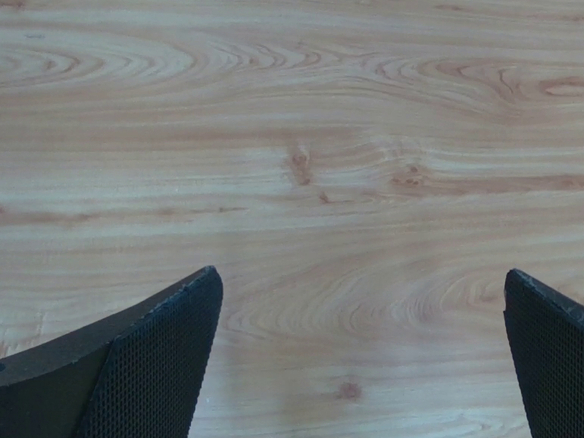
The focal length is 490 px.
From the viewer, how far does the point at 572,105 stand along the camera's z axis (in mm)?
421

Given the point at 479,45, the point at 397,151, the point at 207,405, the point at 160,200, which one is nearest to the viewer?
the point at 207,405

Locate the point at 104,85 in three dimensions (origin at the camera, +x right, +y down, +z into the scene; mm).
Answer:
(-140, -101, 394)

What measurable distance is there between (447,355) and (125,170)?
271mm

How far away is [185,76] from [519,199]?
11.41 inches

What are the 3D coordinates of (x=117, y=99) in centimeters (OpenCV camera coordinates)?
(-13.0, -9.0, 39.1)

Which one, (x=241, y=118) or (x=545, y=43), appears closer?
(x=241, y=118)

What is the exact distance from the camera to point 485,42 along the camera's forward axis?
43.3cm

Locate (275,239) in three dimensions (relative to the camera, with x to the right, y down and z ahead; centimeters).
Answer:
(-1.1, 1.5, 36.8)

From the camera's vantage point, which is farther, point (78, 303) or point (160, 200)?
point (160, 200)

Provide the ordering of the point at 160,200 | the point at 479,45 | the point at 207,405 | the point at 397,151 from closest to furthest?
1. the point at 207,405
2. the point at 160,200
3. the point at 397,151
4. the point at 479,45

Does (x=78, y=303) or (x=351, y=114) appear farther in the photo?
(x=351, y=114)

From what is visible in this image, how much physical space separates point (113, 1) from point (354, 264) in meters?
0.286

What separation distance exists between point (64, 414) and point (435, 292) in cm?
32.1

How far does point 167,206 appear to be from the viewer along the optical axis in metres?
0.370

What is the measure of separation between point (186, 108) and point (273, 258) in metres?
0.135

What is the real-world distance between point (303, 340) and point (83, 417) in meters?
0.274

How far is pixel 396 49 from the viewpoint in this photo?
0.423 m

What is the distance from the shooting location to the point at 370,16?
431 mm

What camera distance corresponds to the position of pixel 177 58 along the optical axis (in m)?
0.405

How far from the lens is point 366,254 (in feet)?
1.210

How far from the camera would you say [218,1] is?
0.424 m

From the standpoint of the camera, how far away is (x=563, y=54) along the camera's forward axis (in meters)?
0.437
